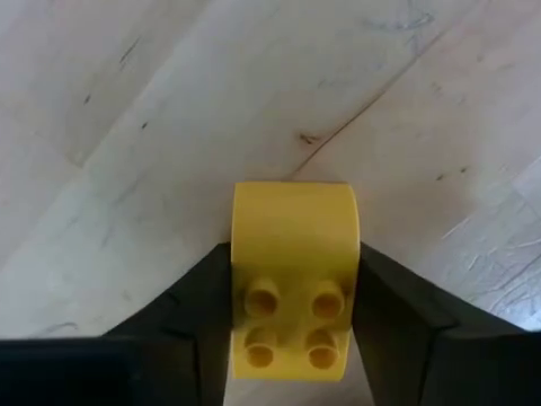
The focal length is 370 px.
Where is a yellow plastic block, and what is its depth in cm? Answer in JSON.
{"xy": [296, 236], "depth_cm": 9.1}
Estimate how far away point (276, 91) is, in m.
0.093
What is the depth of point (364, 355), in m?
0.088
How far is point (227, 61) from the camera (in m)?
0.091
